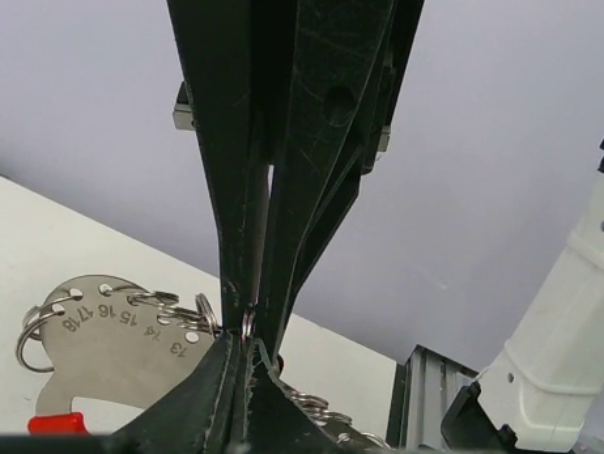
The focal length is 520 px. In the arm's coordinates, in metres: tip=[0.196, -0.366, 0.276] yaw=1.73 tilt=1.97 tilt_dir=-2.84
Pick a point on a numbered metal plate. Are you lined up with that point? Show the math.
Numbered metal plate: pixel (111, 348)
Spot straight below the gripper: (241, 347)
Gap right in the image: about -0.036 m
Gap up in the image: about 0.002 m
Image right, in the arm's axes = (cos(yaw), sin(yaw)) = (cos(1.73), sin(1.73)) = (-0.159, 0.987)
Image up, in the arm's axes = (-sin(yaw), cos(yaw)) = (-0.987, -0.159)
Move = gap right * image right + gap up * image up = -0.036 * (-0.159, 0.987) + 0.002 * (-0.987, -0.159) = (0.004, -0.036) m
Target = tip + move = (0.196, -0.366) + (0.004, -0.036) = (0.200, -0.402) m
Length of the move = sqrt(0.004^2 + (-0.036)^2) = 0.036 m
Lined up (within 0.02 m)? 0.036 >= 0.02, so no
